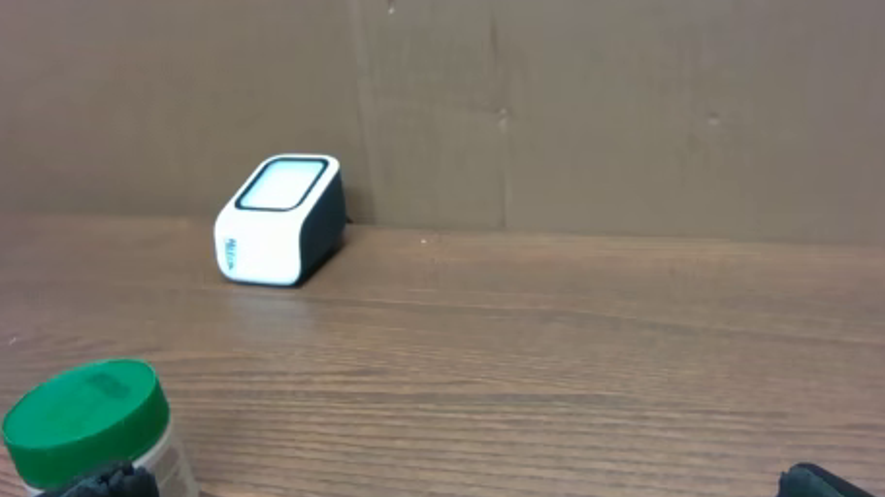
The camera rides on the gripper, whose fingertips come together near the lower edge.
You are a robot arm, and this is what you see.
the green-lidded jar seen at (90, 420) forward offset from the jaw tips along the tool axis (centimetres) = 15.2
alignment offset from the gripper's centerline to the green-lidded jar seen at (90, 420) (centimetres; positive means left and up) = (17.3, -10.9)
